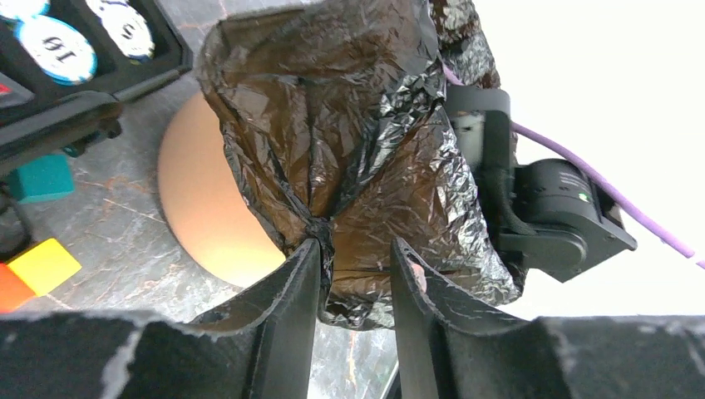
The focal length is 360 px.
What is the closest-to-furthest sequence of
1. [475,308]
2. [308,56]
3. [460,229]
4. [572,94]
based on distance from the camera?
[475,308]
[308,56]
[460,229]
[572,94]

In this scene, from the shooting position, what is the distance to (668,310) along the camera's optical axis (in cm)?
62.1

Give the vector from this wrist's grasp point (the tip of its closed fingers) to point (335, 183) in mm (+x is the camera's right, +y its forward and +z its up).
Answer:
(-8, 4, 26)

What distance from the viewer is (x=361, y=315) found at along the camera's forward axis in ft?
0.630

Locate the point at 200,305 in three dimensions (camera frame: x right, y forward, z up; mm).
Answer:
(-140, 317, -93)

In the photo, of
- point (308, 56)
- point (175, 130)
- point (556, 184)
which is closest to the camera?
point (308, 56)

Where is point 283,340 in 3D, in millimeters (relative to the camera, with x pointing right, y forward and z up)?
(-16, 77, -30)

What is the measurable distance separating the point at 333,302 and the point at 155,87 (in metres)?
0.218

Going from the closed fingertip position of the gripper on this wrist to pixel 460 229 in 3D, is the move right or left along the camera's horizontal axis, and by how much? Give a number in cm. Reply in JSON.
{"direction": "right", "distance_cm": 5.0}

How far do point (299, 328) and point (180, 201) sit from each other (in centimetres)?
22.6

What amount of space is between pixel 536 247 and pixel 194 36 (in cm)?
37.0

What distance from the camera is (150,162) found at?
30.2 centimetres

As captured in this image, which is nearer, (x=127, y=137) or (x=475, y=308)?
(x=475, y=308)

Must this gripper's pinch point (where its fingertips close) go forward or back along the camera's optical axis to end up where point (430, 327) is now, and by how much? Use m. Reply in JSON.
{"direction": "back", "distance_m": 0.082}

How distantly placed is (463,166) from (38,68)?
0.245m

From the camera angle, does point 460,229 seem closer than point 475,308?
No

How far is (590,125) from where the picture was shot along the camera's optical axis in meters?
0.572

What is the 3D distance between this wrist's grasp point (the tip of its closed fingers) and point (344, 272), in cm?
3.7

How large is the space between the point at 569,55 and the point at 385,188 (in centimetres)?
54.2

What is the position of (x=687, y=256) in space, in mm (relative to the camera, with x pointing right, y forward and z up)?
(242, 261, -41)

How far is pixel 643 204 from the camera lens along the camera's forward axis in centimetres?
58.2

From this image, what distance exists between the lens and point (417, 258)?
0.384ft

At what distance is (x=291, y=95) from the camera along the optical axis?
0.146 m

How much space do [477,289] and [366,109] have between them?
0.355 ft

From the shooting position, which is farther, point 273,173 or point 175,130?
point 175,130

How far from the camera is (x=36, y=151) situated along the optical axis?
17.0 cm

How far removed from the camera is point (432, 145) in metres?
0.156
